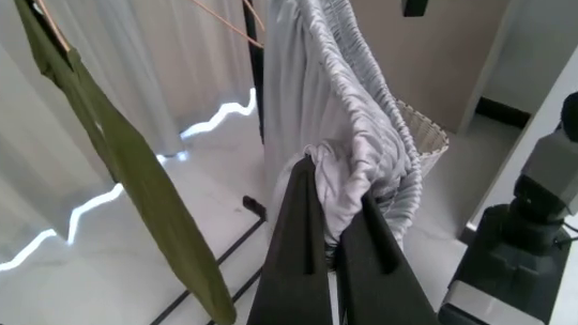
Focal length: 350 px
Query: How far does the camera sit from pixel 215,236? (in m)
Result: 1.29 meters
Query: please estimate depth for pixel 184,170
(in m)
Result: 1.54 meters
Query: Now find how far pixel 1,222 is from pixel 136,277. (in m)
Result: 0.50 meters
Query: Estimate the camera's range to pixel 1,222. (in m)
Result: 1.20 meters
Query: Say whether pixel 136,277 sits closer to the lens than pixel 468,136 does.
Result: Yes
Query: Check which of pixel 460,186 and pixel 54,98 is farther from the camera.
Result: Pixel 460,186
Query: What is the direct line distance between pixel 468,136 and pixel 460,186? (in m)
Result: 0.32 meters
